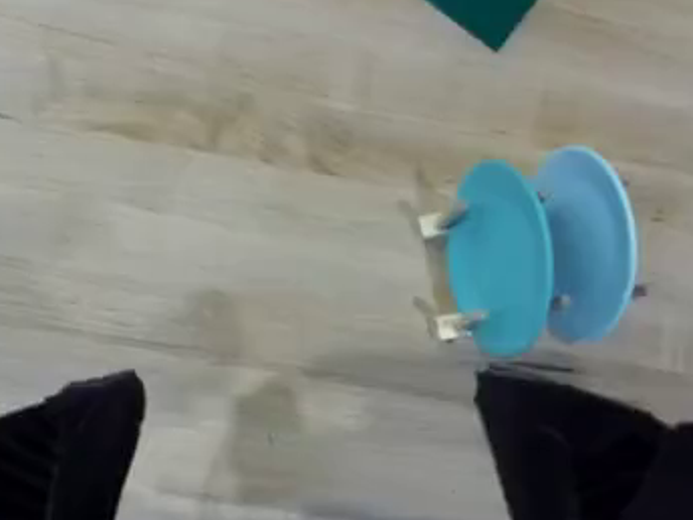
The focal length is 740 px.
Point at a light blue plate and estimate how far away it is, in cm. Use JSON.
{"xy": [500, 240], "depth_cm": 42.7}
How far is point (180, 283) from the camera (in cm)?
48.4
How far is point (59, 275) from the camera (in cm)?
48.0
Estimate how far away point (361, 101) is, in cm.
50.0
